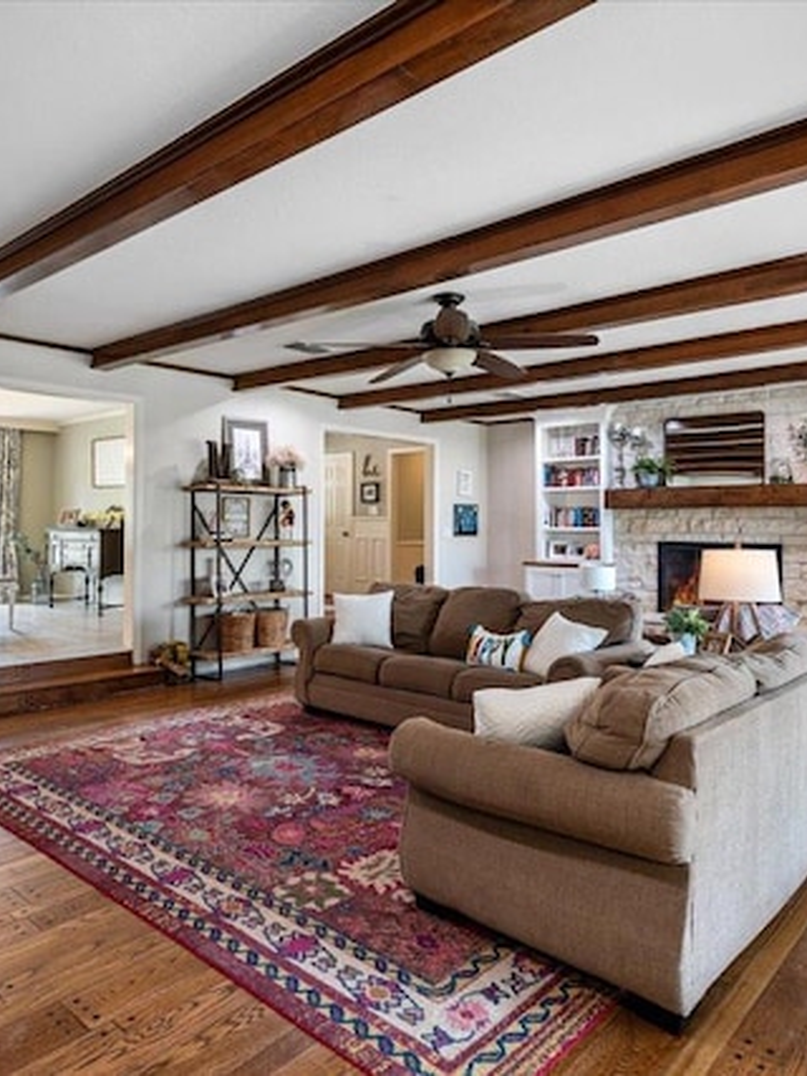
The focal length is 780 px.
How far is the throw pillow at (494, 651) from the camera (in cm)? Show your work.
Edges: (468, 644), (526, 651)
Real span ≈ 34.6 cm
Span in the image = √((526 - 468)² + (651 - 644)²) = 58 px
Distance from the camera = focal length · real span / span in the image = 780 · 34.6 / 58 = 465.3 cm
